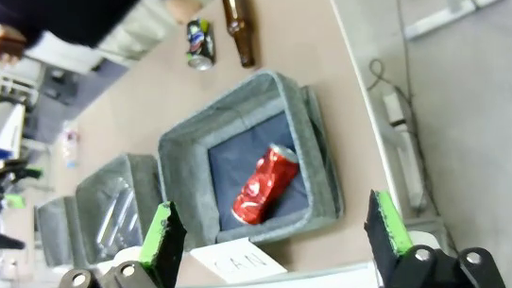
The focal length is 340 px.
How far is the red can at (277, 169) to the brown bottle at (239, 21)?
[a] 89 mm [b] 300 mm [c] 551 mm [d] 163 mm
[b] 300 mm
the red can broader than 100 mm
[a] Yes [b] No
[b] No
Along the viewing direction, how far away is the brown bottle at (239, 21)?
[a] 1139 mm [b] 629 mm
[b] 629 mm
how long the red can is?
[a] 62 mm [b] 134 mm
[b] 134 mm
